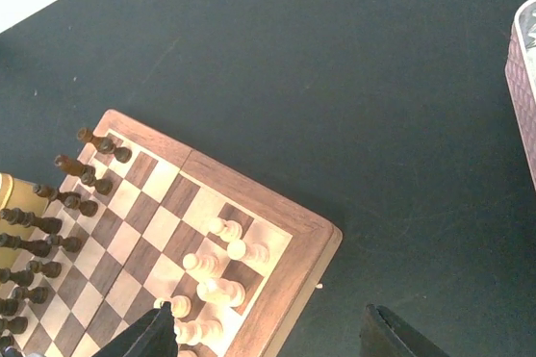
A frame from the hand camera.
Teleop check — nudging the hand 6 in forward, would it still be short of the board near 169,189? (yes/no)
Yes
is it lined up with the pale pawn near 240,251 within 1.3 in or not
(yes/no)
No
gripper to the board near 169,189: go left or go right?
Left!
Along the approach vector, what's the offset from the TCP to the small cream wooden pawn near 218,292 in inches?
Close to 4.4 in.
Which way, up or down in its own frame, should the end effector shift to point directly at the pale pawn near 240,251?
Go down.
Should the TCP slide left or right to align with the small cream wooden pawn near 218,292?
Left.
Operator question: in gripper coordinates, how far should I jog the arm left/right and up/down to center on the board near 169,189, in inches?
Move the gripper 3.2 in left and 2.4 in down.
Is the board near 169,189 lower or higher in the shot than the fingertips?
The board near 169,189 is higher in the shot.
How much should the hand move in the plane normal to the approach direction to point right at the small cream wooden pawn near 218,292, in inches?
Move 1.1 in left and 3.2 in down.
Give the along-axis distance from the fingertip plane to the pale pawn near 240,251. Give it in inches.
About 4.9 in.
